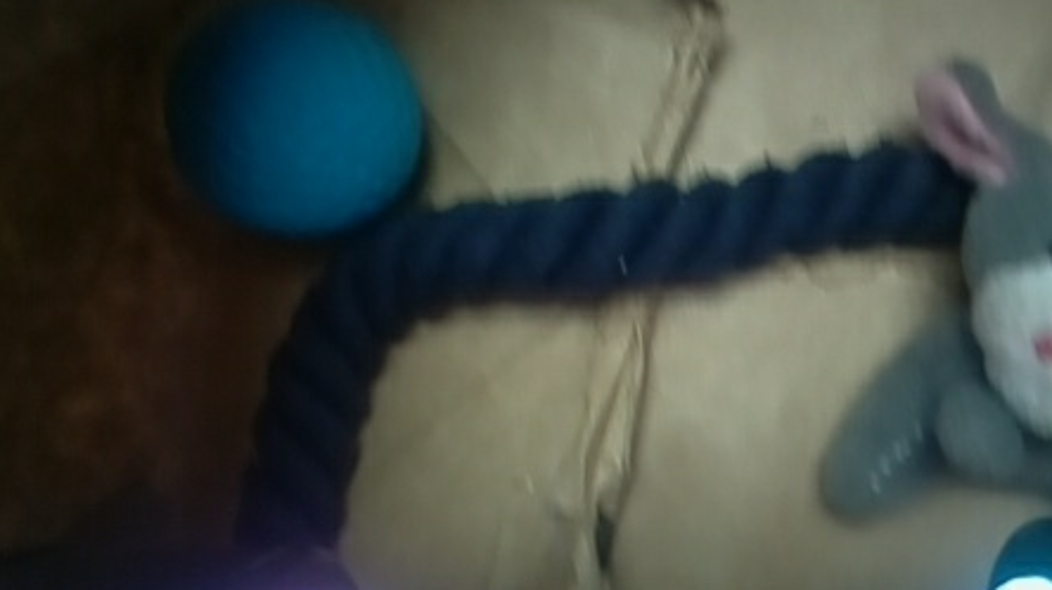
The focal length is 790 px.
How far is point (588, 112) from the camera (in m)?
0.144
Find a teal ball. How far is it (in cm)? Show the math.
Position in the image: (292, 107)
Opposite edges: (167, 116), (422, 116)
Span in pixels = 422 - 167 = 255 px
True span ≈ 3.9 cm
Depth = focal length · true span / span in pixels = 790 · 3.9 / 255 = 12.1 cm
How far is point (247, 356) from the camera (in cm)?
14.6
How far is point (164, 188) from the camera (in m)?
0.142
